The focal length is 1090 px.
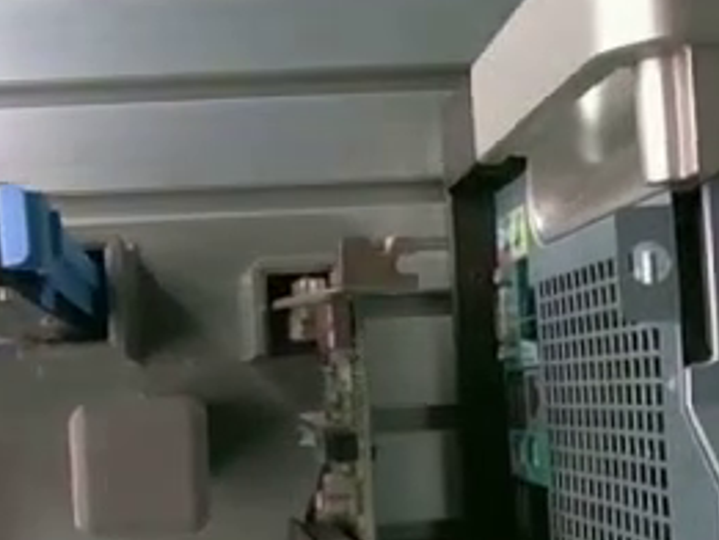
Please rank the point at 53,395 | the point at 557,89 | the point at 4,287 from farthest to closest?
the point at 53,395 → the point at 557,89 → the point at 4,287

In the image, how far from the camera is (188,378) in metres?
0.364

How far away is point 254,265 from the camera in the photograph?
1.097ft

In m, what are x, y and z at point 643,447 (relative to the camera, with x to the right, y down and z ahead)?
(0.066, 0.042, 0.258)

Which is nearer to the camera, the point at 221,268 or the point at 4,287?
the point at 4,287

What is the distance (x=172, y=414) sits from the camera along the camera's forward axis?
22.8 cm

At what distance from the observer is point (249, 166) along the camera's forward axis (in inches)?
15.07

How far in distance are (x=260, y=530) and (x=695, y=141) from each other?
7.90 inches

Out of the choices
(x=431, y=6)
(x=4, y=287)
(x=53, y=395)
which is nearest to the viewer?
(x=4, y=287)

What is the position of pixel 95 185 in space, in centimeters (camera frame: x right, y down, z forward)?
(-9.2, -2.9, 37.5)

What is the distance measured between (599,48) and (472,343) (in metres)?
0.151

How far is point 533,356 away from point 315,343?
0.066m

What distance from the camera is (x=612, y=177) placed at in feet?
0.877

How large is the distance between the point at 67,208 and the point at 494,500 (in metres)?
0.177

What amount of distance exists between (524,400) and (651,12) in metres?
0.150

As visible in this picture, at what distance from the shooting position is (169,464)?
22.6 centimetres

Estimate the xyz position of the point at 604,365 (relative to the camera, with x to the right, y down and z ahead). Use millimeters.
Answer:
(61, 24, 280)

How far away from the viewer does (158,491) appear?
22.5cm

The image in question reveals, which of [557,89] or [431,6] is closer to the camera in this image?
[557,89]

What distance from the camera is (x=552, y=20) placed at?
0.861 ft

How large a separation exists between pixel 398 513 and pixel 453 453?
29 mm

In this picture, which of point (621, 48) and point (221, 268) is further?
point (221, 268)

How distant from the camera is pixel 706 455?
8.80 inches
